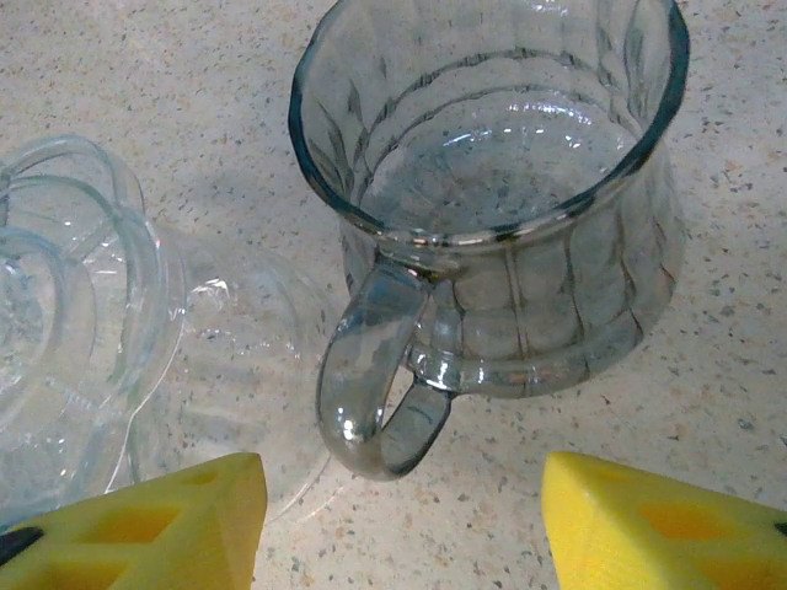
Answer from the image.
Query: Figure out the three-component gripper-frame offset to the looped handle seen at 363,359. No need to be exact.
Result: Left by 8 mm, up by 18 mm, forward by 14 mm.
